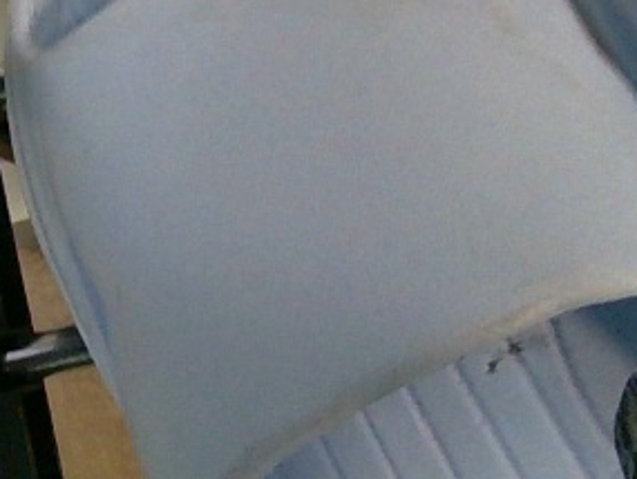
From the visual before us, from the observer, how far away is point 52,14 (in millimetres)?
170

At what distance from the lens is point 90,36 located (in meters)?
0.159

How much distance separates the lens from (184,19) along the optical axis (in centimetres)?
15.0

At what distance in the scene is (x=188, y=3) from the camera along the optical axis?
15.1 cm

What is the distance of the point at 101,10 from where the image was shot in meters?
0.163

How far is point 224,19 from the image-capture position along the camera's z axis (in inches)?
5.78

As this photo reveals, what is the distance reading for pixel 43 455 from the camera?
18.0cm
